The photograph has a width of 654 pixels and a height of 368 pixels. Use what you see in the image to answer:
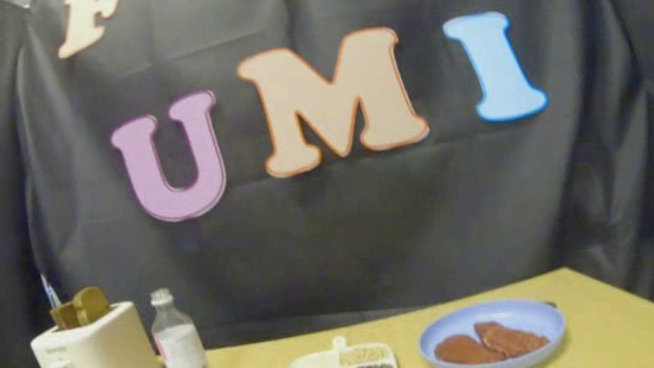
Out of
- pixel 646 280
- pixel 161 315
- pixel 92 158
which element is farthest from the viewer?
pixel 92 158

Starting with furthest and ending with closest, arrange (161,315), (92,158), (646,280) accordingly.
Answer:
(92,158), (646,280), (161,315)

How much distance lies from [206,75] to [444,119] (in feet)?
1.933

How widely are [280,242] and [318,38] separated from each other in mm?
568

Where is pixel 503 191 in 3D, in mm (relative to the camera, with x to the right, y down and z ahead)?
(386, 7, 796)

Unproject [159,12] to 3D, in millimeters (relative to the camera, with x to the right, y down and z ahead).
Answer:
(-480, -595, 965)

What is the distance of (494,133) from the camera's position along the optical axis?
812 mm

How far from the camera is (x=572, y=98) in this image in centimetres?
75.1

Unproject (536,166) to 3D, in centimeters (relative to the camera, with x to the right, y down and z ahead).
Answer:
(45.9, -6.1, 77.5)

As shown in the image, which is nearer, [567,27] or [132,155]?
[567,27]

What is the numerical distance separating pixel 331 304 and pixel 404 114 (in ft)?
1.729

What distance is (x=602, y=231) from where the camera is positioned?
2.420 feet

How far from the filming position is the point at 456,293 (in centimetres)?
81.1

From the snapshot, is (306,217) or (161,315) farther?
(306,217)

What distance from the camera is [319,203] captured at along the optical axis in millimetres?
877

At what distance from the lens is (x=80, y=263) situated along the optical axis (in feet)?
2.941

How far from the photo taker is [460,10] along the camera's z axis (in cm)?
84.2

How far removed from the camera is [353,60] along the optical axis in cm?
87.7

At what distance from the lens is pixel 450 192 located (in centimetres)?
82.9

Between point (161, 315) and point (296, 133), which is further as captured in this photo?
point (296, 133)

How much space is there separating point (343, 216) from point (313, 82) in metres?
0.362

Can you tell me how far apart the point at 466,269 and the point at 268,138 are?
56.6 cm

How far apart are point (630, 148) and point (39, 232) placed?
155.9 cm
